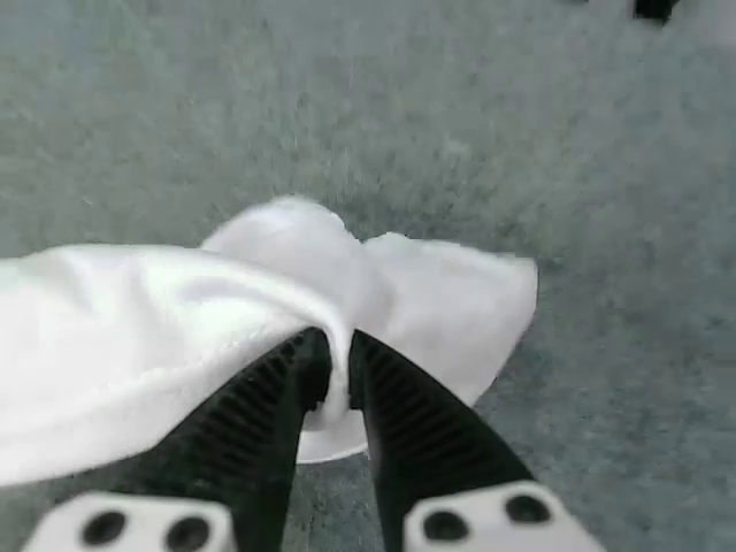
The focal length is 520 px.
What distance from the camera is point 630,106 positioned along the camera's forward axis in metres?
0.31

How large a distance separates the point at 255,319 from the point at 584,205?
0.728 feet

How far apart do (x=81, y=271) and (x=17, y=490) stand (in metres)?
0.18

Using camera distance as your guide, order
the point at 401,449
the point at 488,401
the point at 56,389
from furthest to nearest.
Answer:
the point at 488,401 > the point at 56,389 > the point at 401,449

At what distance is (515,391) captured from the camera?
0.28 metres

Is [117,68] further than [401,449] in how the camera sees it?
Yes

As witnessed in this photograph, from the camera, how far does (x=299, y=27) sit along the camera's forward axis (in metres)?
0.32

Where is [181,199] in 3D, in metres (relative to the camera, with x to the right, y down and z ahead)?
(-0.102, -0.040, 0.298)

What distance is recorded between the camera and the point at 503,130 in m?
0.31

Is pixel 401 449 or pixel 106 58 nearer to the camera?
pixel 401 449

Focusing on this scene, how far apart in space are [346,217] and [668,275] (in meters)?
0.18

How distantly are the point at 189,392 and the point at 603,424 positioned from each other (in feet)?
0.73

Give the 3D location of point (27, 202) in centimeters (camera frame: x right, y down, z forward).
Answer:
(-18.9, -3.8, 29.7)

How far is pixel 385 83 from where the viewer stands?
0.31 m

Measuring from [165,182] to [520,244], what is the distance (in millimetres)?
205

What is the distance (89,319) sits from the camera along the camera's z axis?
16.3cm

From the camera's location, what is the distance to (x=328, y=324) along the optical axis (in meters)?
0.14

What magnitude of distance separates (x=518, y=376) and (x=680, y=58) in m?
0.22

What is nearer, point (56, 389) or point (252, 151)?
point (56, 389)

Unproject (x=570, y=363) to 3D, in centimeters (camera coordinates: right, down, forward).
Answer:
(11.4, 5.2, 28.5)

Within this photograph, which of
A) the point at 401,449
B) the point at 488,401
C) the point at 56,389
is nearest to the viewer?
the point at 401,449

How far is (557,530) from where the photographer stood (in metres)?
0.07

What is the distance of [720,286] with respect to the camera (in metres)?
0.29
